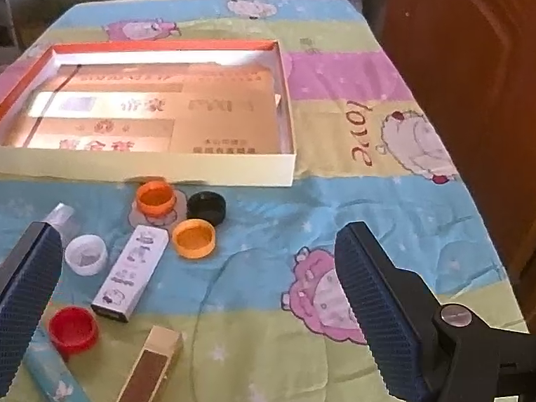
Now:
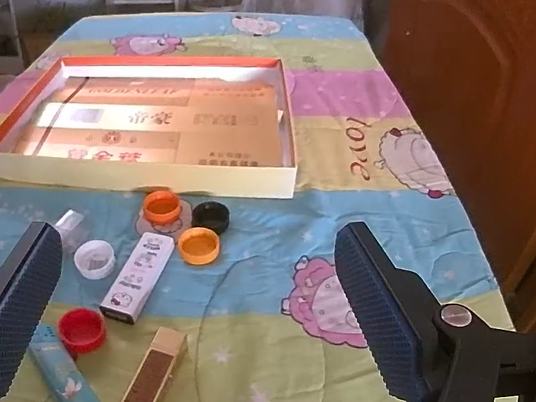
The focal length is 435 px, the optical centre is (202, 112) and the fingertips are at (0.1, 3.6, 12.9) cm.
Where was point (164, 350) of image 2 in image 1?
[158, 350]
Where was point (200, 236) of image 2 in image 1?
[195, 228]
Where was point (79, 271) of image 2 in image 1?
[70, 267]
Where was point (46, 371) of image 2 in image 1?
[36, 373]
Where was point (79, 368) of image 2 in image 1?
[70, 370]
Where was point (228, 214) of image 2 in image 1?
[224, 204]
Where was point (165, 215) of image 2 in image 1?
[159, 207]
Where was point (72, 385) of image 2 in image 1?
[63, 388]
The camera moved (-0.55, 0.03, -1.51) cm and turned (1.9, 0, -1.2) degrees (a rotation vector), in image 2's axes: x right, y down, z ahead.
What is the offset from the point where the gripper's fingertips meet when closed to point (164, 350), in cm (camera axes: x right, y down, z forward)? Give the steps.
Same point in image 1: (158, 350)
Lens distortion: large, but it has little effect on this depth
With the camera's turn undone = (158, 350) rotated by (-1.9, 0, 1.2) degrees = (152, 368)
Parallax in y = 368 - 350 = 18 px
Pixels from centre = 368 - 112 = 256 px
Depth = (focal length · move down - pixels from centre · move ahead) / parallax = (435 · 0.03 - 256 · (-1.51)) / 18 = (13.05 - (-386.56)) / 18 = 399.61 / 18 = 22.2 cm
Right of the camera ≈ -2.2 cm
Down from the camera ≈ 13.7 cm
Offset = (right, down, depth) - fingertips = (-2.2, 13.7, 22.2) - (0.1, 3.6, 12.9) = (-2.3, 10.1, 9.3) cm
Between the fingers? no
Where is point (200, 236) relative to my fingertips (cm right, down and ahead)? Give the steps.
Same point in image 1: (195, 228)
Lens distortion: small
With the camera's turn undone = (195, 228) rotated by (-1.9, 0, 1.2) degrees = (192, 243)
Parallax in x = 192 - 200 = -8 px, too small to triangulate
Depth by eye ≈ 32.5 cm
Right of the camera ≈ -0.1 cm
Down from the camera ≈ 9.5 cm
Offset = (right, down, depth) - fingertips = (-0.1, 9.5, 32.5) - (0.1, 3.6, 12.9) = (-0.2, 5.9, 19.6) cm
Between the fingers? no
